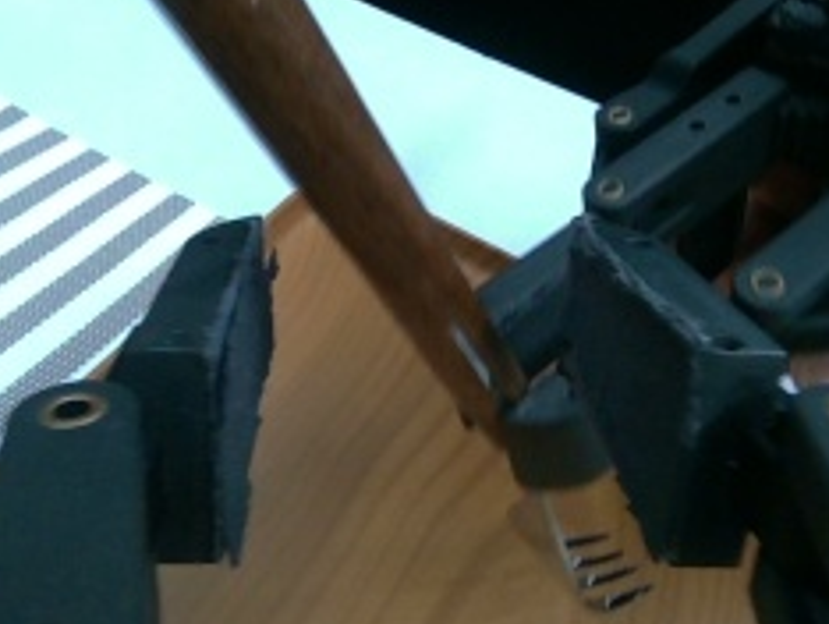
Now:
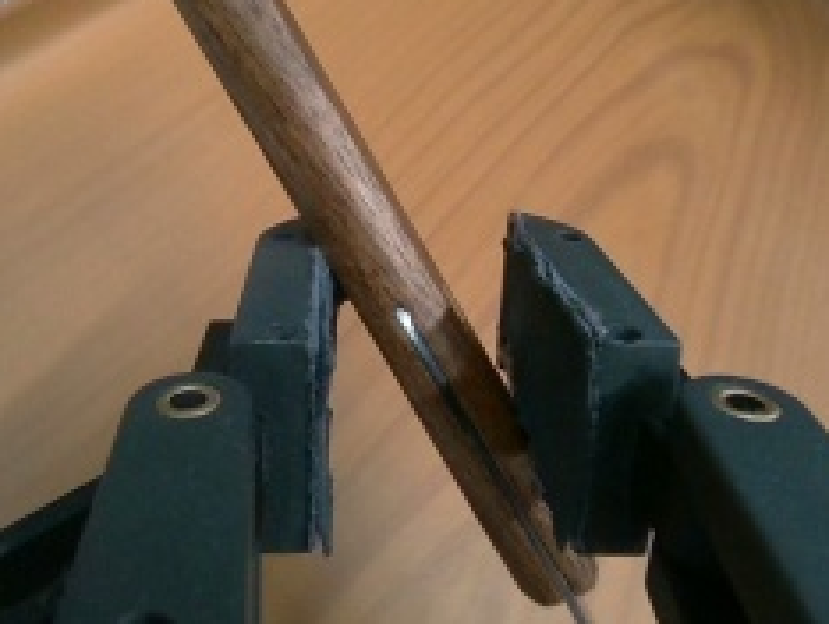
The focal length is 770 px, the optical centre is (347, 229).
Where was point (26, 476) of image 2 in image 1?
out of view
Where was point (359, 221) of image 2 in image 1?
moved
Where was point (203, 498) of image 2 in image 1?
on the gripper
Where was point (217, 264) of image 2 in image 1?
out of view
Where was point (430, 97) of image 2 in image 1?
out of view
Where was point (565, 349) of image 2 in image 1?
on the gripper
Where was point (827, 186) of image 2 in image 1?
out of view
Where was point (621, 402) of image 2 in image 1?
on the gripper
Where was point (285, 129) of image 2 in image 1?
moved
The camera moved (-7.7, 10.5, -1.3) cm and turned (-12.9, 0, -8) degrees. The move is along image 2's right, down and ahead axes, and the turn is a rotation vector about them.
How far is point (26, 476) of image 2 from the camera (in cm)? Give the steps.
In image 1: out of view, so can't triangulate
Depth ≈ 12.2 cm
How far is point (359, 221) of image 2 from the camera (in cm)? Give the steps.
In image 1: it moved, so can't triangulate
Depth ≈ 8.8 cm
